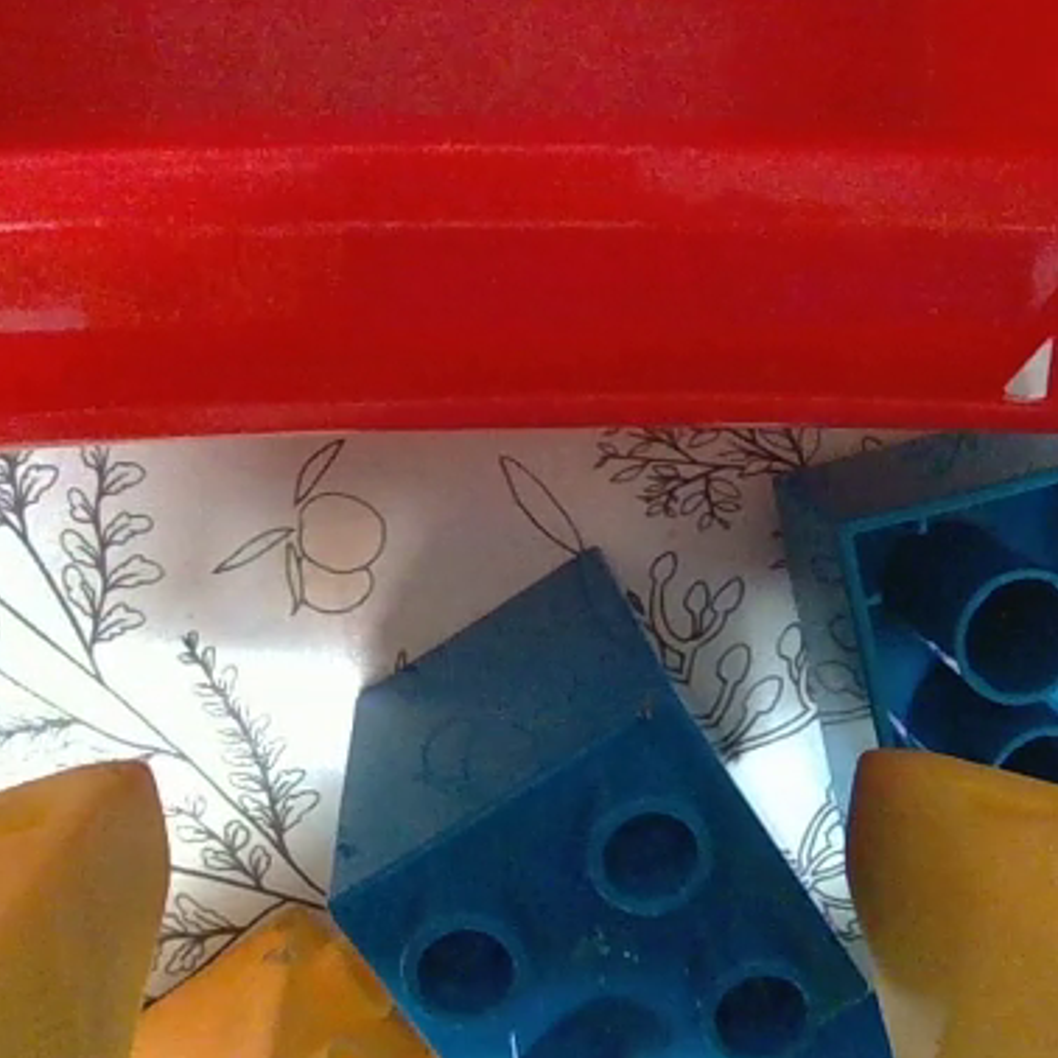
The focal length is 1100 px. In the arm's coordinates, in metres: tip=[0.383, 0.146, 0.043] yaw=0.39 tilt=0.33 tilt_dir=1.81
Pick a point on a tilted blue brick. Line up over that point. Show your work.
Tilted blue brick: pixel (586, 843)
Where the gripper would land: (509, 810)
Error right in the picture: about 0.005 m
Error up in the picture: about 0.004 m
Picture right, in the arm's axes = (cos(yaw), sin(yaw)) = (cos(0.39), sin(0.39)) = (0.925, 0.380)
Picture up, in the arm's axes = (-sin(yaw), cos(yaw)) = (-0.380, 0.925)
Move = error right * picture right + error up * picture up = 0.005 * (0.925, 0.380) + 0.004 * (-0.380, 0.925) = (0.003, 0.006) m
Target = tip + move = (0.383, 0.146) + (0.003, 0.006) = (0.386, 0.152) m
Distance to move = sqrt(0.003^2 + 0.006^2) = 0.007 m
Lined up before moving (within 0.02 m)? 0.007 < 0.02, so yes
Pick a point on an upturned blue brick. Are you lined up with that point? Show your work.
Upturned blue brick: pixel (1034, 633)
Where the gripper would land: (509, 810)
Error right in the picture: about 0.051 m
Error up in the picture: about 0.010 m
Picture right, in the arm's axes = (cos(yaw), sin(yaw)) = (cos(0.39), sin(0.39)) = (0.925, 0.380)
Picture up, in the arm's axes = (-sin(yaw), cos(yaw)) = (-0.380, 0.925)
Move = error right * picture right + error up * picture up = 0.051 * (0.925, 0.380) + 0.010 * (-0.380, 0.925) = (0.043, 0.029) m
Target = tip + move = (0.383, 0.146) + (0.043, 0.029) = (0.426, 0.175) m
Distance to move = sqrt(0.043^2 + 0.029^2) = 0.052 m
Lined up (within 0.02 m)? 0.052 >= 0.02, so no
